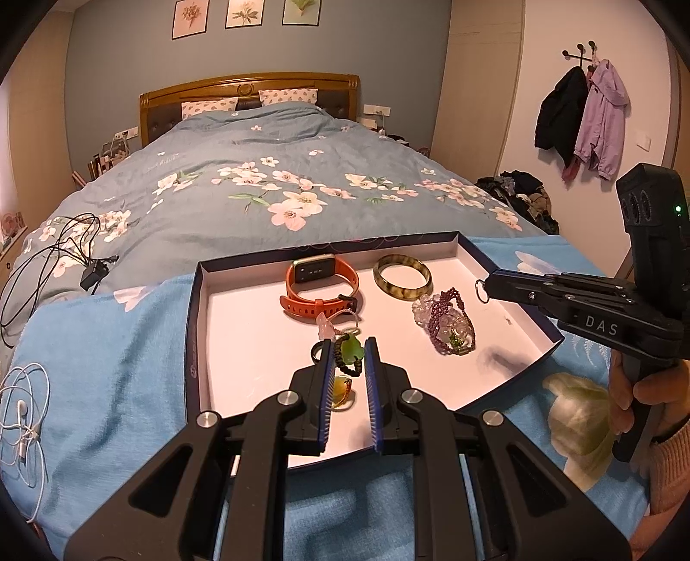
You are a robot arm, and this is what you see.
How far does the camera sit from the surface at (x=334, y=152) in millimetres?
Estimated at 1038 mm.
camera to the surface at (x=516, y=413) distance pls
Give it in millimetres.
The depth is 160 mm.
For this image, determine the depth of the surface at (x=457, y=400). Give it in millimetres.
That's 172 mm.
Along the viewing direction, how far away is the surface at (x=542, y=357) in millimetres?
The surface at (x=542, y=357) sits about 167 mm away.
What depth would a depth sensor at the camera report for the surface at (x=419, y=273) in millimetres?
It's roughly 286 mm from the lens.
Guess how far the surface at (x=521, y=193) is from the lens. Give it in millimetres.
Approximately 1338 mm.
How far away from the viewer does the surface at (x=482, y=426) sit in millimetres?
Approximately 63 mm.
